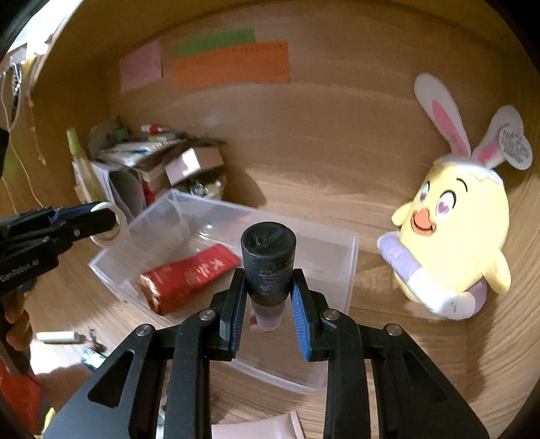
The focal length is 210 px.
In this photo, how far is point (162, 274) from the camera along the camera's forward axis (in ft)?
0.748

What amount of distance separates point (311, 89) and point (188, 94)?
0.208 m

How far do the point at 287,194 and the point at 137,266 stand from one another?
258mm

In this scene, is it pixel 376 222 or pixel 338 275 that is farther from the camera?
pixel 376 222

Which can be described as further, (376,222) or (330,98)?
(376,222)

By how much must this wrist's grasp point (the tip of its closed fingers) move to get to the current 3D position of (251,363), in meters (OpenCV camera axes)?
(-0.016, 0.102, 0.045)

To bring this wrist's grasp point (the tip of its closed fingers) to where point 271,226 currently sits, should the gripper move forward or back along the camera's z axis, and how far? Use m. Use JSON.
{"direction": "back", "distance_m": 0.025}

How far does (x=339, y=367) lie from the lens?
0.164 ft

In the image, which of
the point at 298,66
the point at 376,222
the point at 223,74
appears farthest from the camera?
the point at 376,222

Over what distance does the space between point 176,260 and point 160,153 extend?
0.171 m

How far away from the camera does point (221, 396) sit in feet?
0.478

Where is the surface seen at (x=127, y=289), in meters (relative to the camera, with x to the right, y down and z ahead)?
(-0.182, 0.085, 0.220)

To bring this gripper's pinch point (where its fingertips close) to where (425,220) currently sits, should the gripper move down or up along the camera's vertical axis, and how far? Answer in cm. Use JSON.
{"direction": "up", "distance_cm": 4.1}

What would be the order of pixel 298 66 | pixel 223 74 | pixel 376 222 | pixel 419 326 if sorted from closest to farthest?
pixel 419 326 → pixel 298 66 → pixel 223 74 → pixel 376 222

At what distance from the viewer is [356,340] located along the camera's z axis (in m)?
0.061

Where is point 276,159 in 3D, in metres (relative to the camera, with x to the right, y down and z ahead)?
(0.017, -0.102, 0.317)

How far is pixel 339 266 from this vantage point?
0.788ft

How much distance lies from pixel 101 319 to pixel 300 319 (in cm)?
28.1

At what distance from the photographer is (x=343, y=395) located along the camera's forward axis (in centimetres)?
4.0

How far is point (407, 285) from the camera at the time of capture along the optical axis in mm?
161

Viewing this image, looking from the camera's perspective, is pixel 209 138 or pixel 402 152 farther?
pixel 209 138

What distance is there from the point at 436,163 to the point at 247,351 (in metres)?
0.295

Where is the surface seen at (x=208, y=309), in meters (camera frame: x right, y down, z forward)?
(-0.025, 0.037, 0.083)

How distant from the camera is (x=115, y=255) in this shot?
20.1 cm

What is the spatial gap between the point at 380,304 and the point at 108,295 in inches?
14.59

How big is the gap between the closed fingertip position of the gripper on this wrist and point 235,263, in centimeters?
14.4

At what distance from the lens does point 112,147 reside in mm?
318
